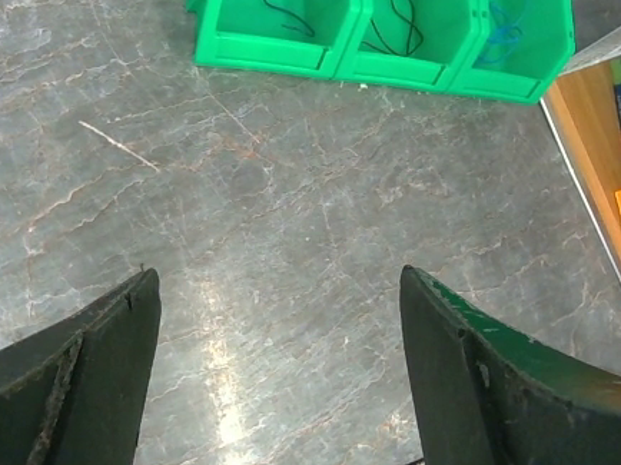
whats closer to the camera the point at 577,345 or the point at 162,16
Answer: The point at 162,16
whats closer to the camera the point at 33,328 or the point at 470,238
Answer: The point at 33,328
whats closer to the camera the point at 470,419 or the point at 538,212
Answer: The point at 470,419
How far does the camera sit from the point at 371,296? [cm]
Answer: 51.6 centimetres
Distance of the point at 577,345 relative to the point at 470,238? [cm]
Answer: 19.0 centimetres
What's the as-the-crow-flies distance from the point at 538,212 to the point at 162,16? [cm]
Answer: 43.6 centimetres
